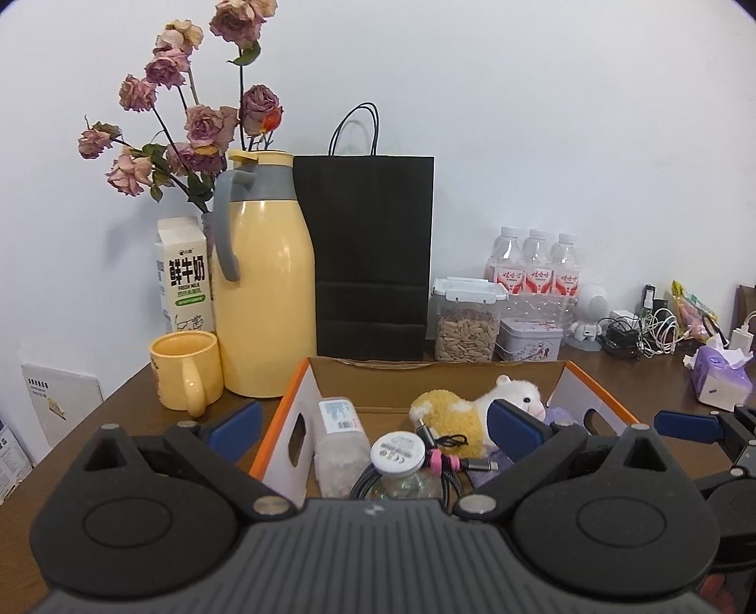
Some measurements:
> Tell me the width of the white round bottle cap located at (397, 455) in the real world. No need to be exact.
4 centimetres
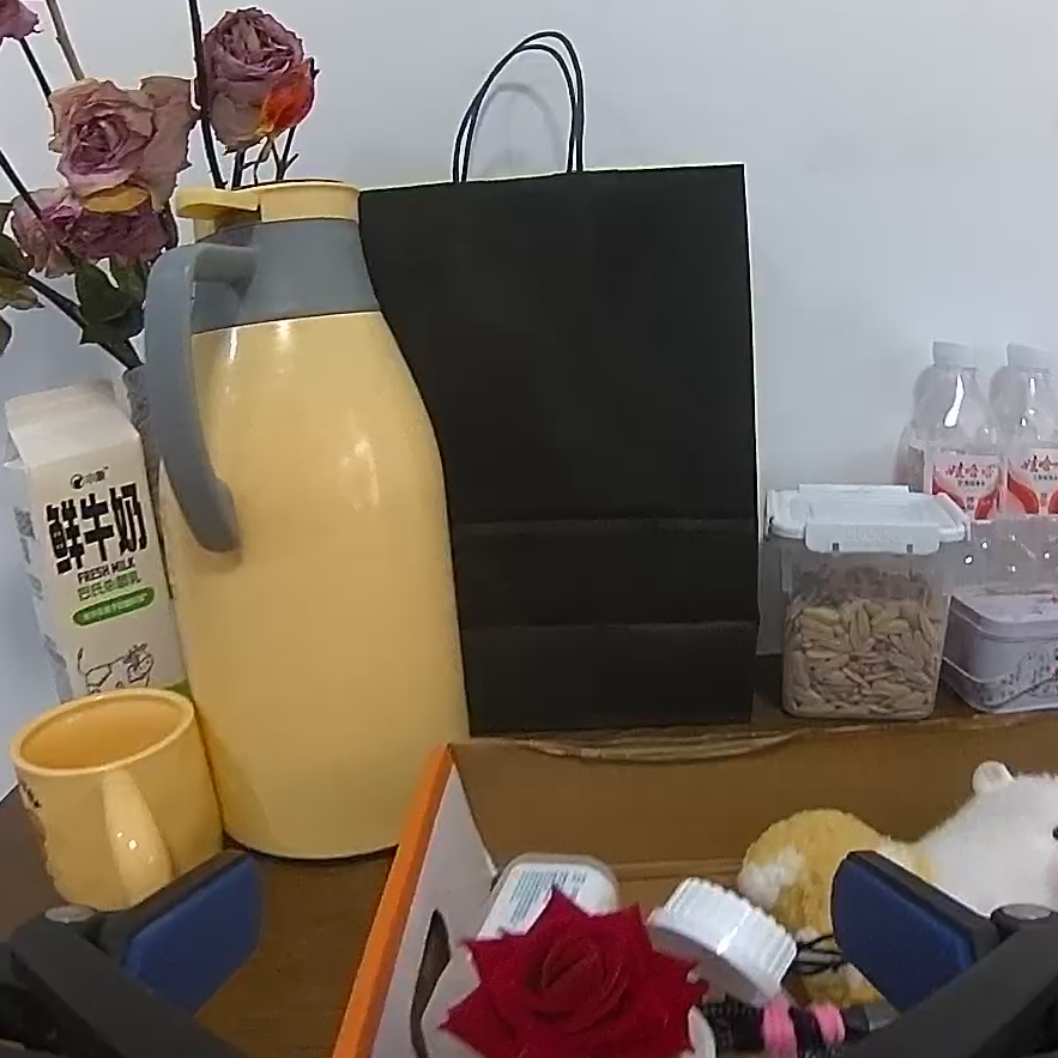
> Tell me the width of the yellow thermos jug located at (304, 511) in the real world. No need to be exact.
13 centimetres
